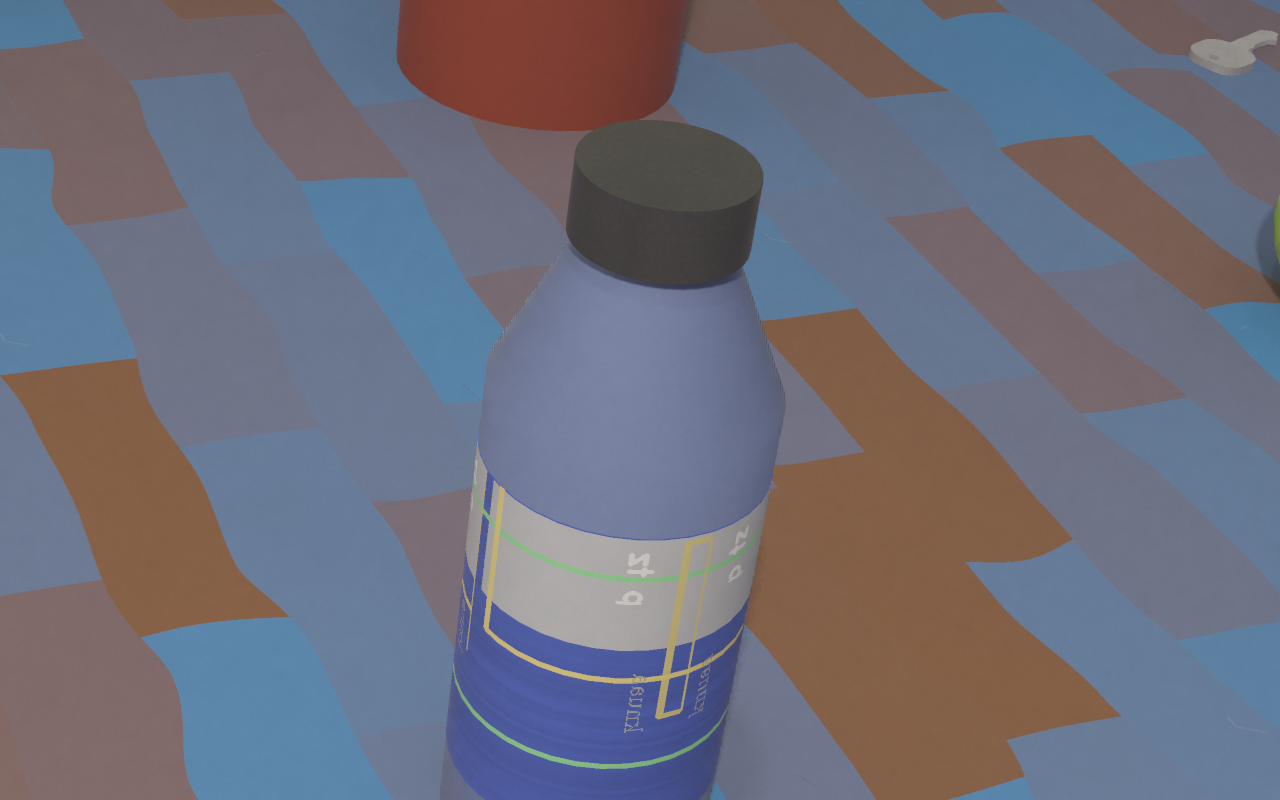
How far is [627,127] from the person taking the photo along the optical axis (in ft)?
1.25

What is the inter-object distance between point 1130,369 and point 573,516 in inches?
10.32

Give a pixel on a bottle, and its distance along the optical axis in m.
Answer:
(619, 487), 0.377 m

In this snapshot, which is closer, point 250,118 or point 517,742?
point 517,742

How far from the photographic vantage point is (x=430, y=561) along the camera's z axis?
0.50 meters

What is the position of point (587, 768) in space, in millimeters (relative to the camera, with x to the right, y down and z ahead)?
(-9, 64, 410)

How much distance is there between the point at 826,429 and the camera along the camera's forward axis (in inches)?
22.21

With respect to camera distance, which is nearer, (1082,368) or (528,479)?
(528,479)

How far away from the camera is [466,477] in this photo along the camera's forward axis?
0.53 metres

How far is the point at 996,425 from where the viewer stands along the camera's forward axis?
1.887 feet

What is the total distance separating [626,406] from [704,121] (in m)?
0.33

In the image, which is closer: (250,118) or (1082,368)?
(1082,368)

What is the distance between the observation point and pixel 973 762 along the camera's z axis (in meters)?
0.47

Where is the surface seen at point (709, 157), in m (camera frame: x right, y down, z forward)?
(0.011, -0.038, 0.378)

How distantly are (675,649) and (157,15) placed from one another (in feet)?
1.22

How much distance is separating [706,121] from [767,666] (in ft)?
0.80

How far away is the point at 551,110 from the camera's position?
67.1 cm

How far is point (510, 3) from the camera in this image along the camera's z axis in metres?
0.65
